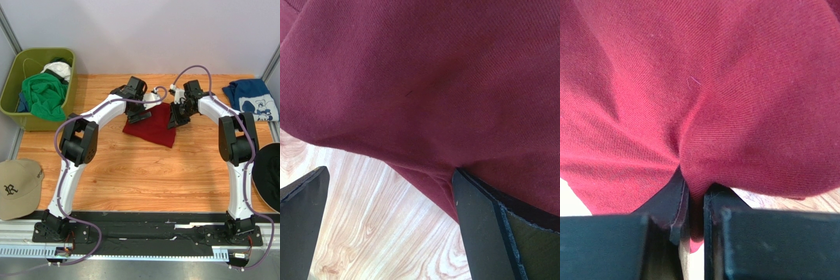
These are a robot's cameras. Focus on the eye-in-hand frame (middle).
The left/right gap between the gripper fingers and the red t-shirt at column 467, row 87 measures 34 mm right.
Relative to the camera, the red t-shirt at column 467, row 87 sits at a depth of 112 mm.
